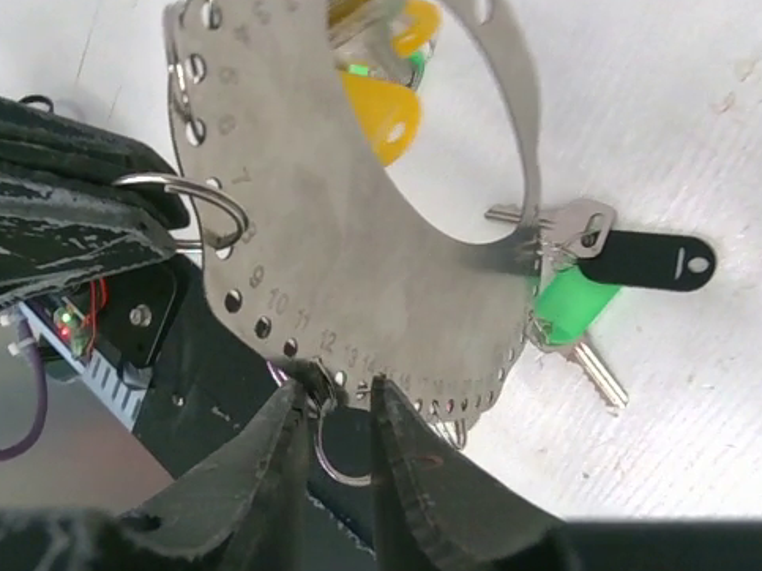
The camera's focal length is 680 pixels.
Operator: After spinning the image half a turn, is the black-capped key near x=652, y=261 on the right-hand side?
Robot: no
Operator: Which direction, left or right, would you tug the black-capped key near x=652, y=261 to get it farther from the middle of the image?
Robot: right
